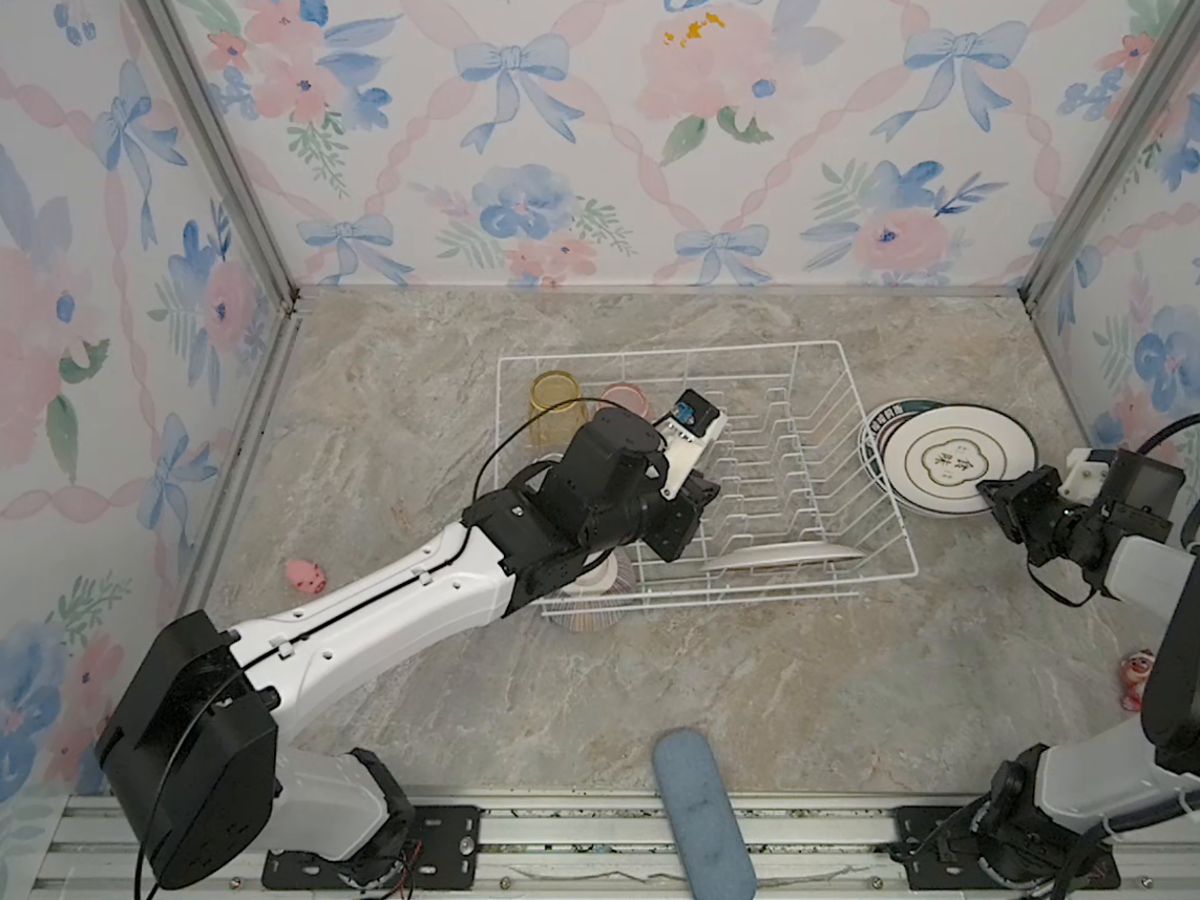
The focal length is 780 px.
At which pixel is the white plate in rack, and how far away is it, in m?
(794, 551), 0.818 m
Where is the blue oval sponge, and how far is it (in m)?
(693, 791), 0.763 m
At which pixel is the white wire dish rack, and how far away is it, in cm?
(808, 497), 98.0 cm
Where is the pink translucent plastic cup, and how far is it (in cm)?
(624, 394), 96.8 cm
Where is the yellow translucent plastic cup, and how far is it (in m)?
(553, 389), 0.988 m
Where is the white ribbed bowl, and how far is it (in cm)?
(601, 579), 85.3 cm
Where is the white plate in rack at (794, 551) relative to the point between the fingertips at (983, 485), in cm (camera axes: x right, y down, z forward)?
-25.8, 5.0, -13.0
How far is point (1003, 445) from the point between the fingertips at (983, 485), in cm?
6.5
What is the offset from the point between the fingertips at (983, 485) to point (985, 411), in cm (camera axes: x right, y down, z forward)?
2.8, -8.8, 5.3
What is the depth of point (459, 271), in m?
1.24
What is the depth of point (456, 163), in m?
1.09
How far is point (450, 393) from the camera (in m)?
1.11
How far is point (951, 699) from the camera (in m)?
0.85
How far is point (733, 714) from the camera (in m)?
0.84
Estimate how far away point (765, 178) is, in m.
1.11
